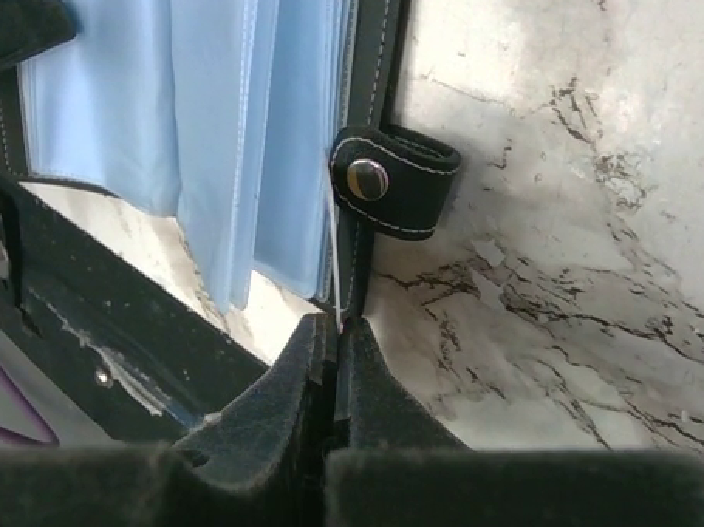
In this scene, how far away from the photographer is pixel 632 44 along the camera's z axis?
0.408ft

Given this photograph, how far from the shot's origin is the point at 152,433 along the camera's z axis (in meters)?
0.327

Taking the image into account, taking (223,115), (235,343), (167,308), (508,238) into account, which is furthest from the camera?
(167,308)

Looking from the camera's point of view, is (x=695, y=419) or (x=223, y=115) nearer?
(x=695, y=419)

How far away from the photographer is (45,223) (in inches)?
13.43

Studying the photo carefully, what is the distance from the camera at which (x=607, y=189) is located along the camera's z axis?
13.8cm

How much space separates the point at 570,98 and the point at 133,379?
0.254 m

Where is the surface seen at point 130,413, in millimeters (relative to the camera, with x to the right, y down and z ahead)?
(-110, 74, 337)

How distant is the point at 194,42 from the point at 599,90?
110 mm

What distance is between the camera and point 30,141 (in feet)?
0.789

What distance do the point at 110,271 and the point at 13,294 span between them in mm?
112

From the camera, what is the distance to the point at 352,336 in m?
0.128

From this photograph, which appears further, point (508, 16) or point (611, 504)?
point (508, 16)

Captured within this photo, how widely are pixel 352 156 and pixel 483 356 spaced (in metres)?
0.063

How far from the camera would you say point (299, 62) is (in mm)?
170

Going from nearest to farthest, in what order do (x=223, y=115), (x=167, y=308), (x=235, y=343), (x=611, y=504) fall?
(x=611, y=504)
(x=223, y=115)
(x=235, y=343)
(x=167, y=308)

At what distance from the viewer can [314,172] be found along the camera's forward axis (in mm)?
182

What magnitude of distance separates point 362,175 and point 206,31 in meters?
0.060

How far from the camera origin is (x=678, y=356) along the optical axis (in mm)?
140

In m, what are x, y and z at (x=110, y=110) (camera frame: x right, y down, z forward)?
(-0.081, -0.052, 0.227)

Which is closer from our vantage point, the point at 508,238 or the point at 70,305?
the point at 508,238

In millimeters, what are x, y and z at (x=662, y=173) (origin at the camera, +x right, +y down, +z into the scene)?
(61, -18, 129)
